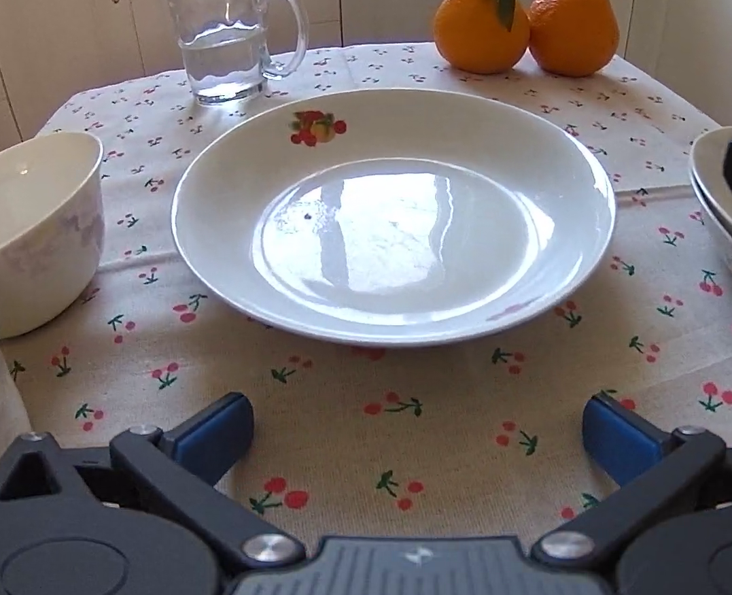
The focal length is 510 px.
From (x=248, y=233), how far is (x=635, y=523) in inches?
7.46

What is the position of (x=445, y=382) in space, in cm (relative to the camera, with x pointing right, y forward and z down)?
(2.6, 16.4, 2.8)

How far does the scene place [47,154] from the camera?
8.22 inches

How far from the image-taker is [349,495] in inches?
5.40

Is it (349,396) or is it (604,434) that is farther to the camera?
(349,396)

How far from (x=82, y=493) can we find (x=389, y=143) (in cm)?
23.1

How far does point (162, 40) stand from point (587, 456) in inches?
44.65

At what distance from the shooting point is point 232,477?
5.59 inches

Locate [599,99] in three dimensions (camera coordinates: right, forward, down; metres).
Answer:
(0.178, 0.340, -0.153)

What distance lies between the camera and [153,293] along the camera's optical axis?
202 mm

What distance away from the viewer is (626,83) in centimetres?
37.2

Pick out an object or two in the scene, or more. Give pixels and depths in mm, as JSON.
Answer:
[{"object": "white fruit-print plate", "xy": [391, 230], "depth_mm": 222}]

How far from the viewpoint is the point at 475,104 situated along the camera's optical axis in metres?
0.252

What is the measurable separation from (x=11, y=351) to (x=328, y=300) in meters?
0.142

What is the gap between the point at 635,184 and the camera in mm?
249

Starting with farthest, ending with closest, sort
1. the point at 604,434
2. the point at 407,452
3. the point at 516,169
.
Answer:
the point at 516,169, the point at 407,452, the point at 604,434

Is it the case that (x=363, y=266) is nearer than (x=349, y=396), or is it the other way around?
(x=349, y=396)

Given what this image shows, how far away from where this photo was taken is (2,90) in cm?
90.9
